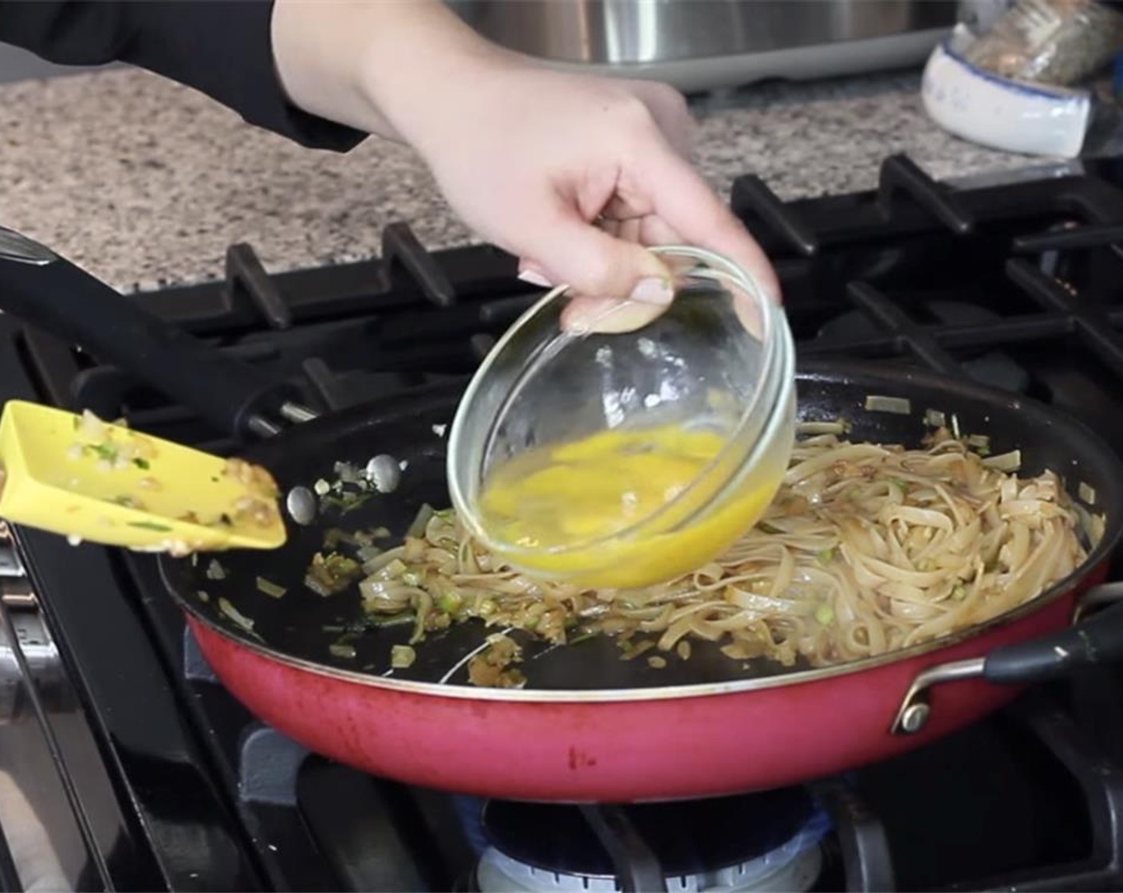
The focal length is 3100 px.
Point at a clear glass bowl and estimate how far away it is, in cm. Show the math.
Location: (627, 395)
Edges: (455, 505), (792, 348)
Size in pixels = √((792 − 455)² + (505 − 348)²) = 372 px
True size ≈ 11.0 cm
Depth = focal length × true size ÷ size in pixels = 3100 × 11.0 ÷ 372 = 91.7 cm
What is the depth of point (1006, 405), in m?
0.94
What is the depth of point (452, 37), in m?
0.89
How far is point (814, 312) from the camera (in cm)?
112.2
